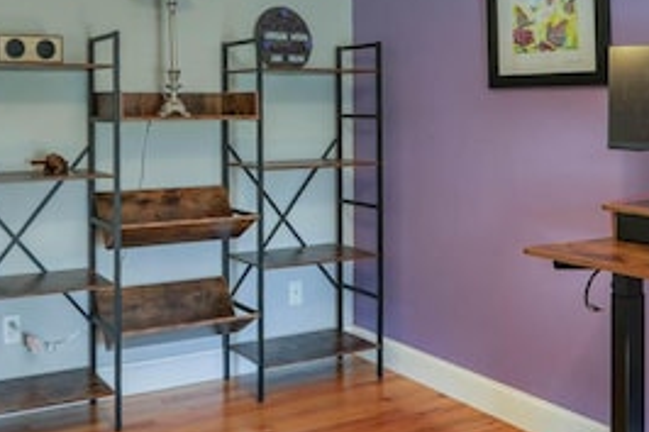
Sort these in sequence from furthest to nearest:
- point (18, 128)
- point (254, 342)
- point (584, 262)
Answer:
1. point (254, 342)
2. point (18, 128)
3. point (584, 262)

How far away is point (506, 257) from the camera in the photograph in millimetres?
3247

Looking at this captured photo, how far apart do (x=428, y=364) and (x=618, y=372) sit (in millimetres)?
1179

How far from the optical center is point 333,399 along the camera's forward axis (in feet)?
11.2

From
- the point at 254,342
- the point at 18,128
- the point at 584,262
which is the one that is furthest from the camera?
the point at 254,342

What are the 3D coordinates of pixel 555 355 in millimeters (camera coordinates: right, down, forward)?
(795, 477, 3114)

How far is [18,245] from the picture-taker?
2.88 meters

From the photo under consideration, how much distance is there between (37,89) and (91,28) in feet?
1.14

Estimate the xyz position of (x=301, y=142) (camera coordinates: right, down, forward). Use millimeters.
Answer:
(-119, -351, 3665)

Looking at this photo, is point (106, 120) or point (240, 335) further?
point (240, 335)

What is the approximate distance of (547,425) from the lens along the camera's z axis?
3.15m

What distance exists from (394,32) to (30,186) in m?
1.78

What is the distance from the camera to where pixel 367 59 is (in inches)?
146

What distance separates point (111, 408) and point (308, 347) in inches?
36.4

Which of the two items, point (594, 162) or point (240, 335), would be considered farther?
point (240, 335)

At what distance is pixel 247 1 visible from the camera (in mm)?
3405

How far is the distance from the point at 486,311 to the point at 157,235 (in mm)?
1349

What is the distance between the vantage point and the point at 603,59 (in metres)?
2.81

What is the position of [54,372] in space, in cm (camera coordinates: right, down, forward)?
(-109, 63, 305)

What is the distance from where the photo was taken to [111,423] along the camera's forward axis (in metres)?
3.00

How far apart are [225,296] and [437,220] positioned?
968mm

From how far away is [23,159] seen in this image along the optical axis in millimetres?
2863
